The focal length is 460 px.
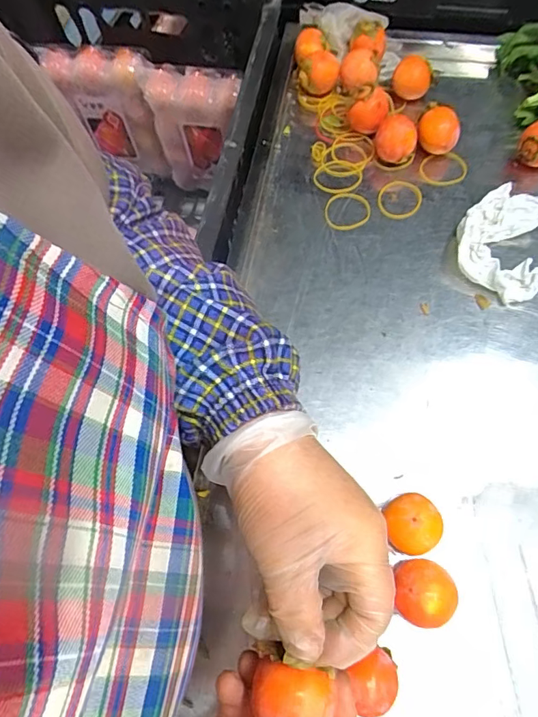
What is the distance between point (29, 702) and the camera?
10.3 centimetres

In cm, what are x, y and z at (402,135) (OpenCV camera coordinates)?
(13.6, -22.5, 47.1)

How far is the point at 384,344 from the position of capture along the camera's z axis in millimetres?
417

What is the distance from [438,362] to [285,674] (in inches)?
11.30

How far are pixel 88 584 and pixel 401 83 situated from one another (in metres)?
0.588

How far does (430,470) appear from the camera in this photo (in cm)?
36.3

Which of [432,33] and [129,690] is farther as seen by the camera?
[432,33]

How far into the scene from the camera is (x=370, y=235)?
46.7 centimetres

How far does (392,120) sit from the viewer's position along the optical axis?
48.0 cm

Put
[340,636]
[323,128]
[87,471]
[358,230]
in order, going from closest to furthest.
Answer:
[87,471], [340,636], [358,230], [323,128]

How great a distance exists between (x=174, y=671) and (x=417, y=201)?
46.4 centimetres

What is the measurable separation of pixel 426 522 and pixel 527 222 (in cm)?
32.2

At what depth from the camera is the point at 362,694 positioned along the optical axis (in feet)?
0.881

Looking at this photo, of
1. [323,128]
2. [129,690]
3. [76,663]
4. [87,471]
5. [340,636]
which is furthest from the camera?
[323,128]

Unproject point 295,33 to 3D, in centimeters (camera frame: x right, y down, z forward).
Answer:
(3.3, -39.6, 58.3)

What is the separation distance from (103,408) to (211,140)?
0.571 metres

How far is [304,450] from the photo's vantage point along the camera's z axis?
22.2 cm

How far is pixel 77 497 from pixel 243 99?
0.434m

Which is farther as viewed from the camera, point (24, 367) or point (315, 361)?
point (315, 361)

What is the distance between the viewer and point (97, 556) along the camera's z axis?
0.445 feet

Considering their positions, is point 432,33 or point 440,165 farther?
point 432,33

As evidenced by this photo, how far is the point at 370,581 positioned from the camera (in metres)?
0.206

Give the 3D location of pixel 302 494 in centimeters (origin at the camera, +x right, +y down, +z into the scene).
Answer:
(1.6, 6.4, 20.8)
